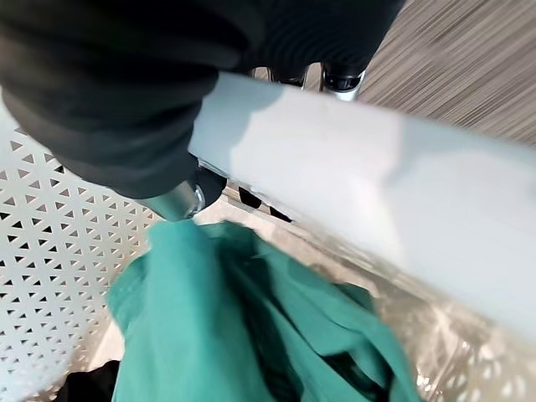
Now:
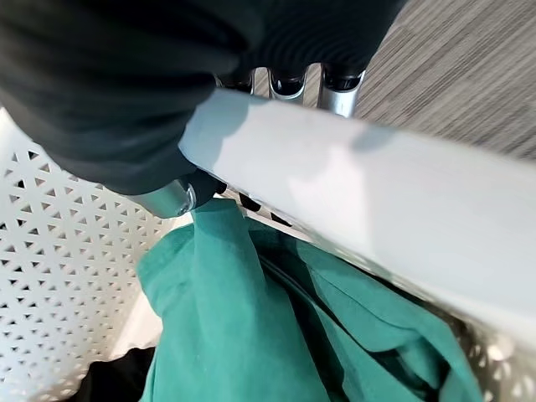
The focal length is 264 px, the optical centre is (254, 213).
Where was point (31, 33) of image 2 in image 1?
on the gripper
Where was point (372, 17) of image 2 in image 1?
on the gripper
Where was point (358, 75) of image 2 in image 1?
on the gripper
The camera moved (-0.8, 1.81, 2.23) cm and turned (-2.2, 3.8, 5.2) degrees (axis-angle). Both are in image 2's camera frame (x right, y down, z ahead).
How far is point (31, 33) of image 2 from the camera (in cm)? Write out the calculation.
Same point in image 1: it moves with the camera, so can't triangulate
Depth ≈ 3.9 cm
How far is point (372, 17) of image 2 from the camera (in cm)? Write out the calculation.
Same point in image 1: it moves with the camera, so can't triangulate
Depth ≈ 6.4 cm
